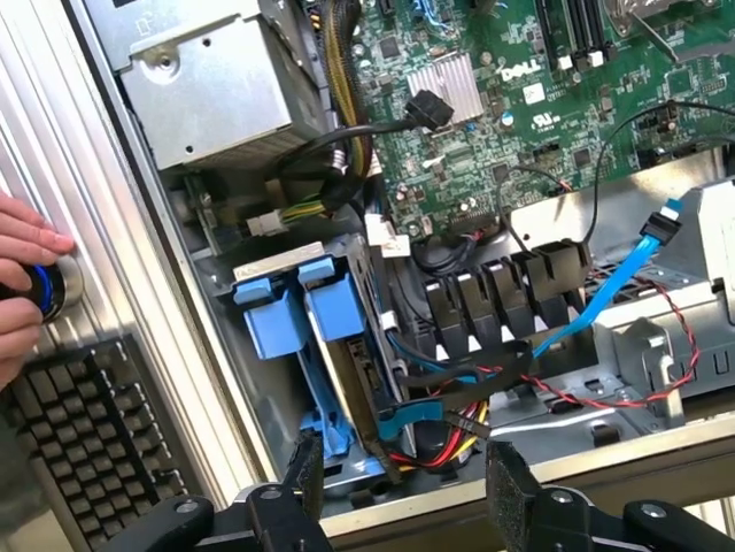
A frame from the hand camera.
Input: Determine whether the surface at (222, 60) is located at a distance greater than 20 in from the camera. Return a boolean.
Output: false
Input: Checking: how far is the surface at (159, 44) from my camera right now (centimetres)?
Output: Its depth is about 18.3 cm.
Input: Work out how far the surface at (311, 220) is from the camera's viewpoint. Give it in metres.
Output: The depth is 0.312 m.
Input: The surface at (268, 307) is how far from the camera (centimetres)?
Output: Roughly 21.7 cm from the viewpoint.
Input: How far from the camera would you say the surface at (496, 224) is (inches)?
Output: It's 13.4 in away.
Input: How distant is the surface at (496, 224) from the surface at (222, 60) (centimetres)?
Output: 22.6 cm or so.
